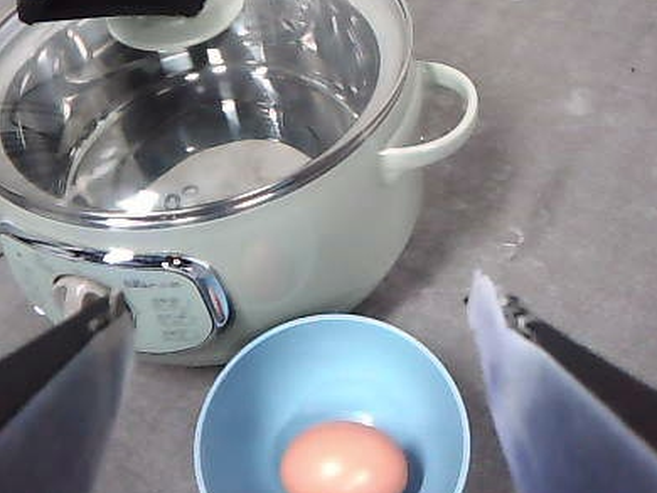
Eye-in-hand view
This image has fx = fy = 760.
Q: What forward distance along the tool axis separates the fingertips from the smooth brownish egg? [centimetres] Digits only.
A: 15.4
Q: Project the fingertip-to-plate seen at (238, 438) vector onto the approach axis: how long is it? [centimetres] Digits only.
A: 17.2
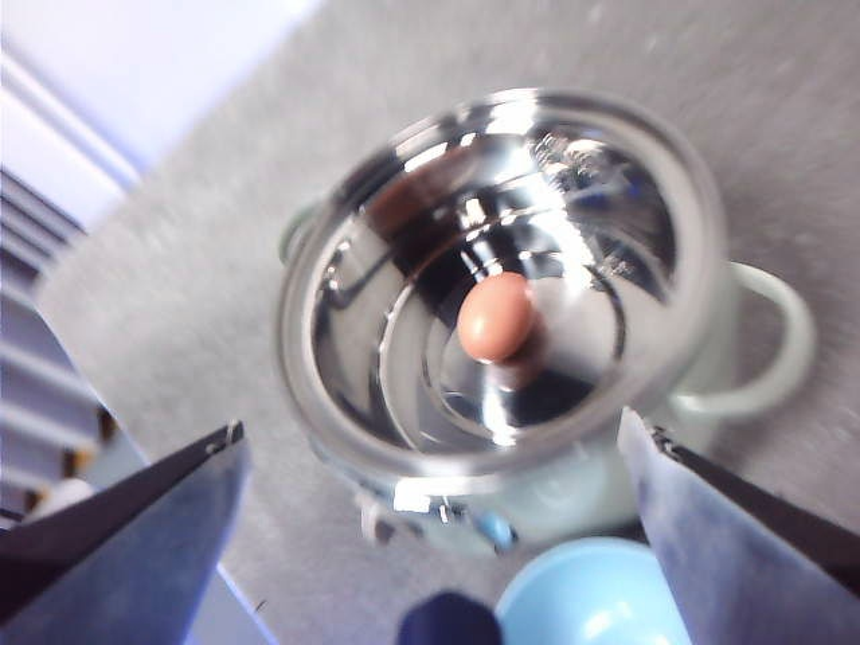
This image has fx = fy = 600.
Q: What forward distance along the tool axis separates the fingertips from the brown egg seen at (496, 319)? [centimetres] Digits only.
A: 20.5
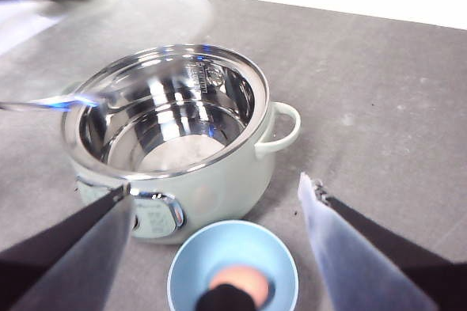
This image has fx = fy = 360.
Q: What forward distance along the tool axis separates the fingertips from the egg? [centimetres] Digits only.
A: 15.4
